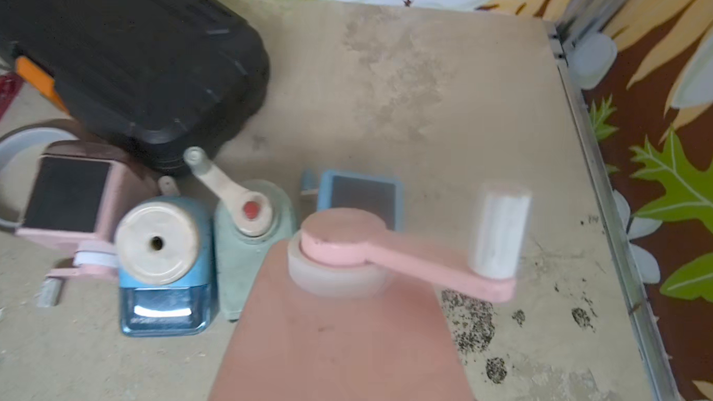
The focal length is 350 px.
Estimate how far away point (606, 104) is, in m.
0.43
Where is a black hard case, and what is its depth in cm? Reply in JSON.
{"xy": [156, 63], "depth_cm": 26.6}
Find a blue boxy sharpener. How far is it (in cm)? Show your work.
Location: (163, 231)
Opposite edges: (161, 196), (170, 335)
Size in pixels = √((170 - 161)² + (335 - 196)²) = 139 px
Physical size ≈ 8.3 cm
Distance = focal length · physical size / size in pixels = 350 · 8.3 / 139 = 20.9 cm
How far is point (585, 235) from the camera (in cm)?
33.9
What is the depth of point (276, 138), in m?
0.34
